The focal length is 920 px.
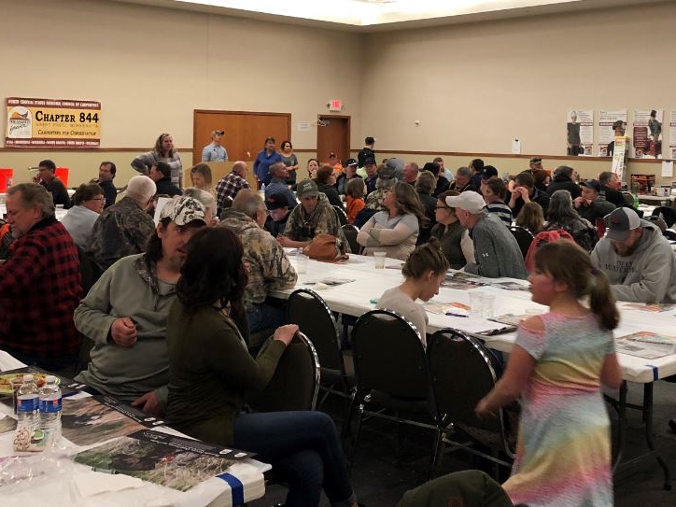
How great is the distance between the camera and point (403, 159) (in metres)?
19.4

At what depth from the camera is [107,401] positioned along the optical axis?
3192mm

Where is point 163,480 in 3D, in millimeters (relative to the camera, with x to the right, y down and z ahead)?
(-455, 595, 2440)

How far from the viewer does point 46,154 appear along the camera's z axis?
15.8 meters

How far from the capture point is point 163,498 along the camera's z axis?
2.33 metres

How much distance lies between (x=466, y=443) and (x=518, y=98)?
1360 centimetres

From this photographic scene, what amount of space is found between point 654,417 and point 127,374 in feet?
10.9

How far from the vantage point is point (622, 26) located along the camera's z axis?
15.2 meters

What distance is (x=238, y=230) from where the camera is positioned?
5.43m

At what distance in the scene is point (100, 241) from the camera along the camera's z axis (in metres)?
6.61

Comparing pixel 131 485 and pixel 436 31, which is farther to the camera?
pixel 436 31

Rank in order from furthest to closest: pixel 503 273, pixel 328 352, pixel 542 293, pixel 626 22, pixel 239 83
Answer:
1. pixel 239 83
2. pixel 626 22
3. pixel 503 273
4. pixel 328 352
5. pixel 542 293

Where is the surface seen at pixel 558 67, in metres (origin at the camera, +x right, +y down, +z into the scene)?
(3.94, -3.32, 16.16)

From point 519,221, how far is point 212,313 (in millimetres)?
4876

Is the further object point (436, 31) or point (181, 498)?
point (436, 31)

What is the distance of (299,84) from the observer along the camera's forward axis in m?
19.0

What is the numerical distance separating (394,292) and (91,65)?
1323cm

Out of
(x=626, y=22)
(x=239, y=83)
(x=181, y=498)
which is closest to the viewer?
(x=181, y=498)

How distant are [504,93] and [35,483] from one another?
15671 mm

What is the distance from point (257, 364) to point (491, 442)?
1.11 meters

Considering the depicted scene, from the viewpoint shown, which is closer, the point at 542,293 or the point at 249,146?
the point at 542,293

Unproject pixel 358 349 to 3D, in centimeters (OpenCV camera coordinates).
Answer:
(9, 45, 426)

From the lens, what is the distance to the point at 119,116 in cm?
1659
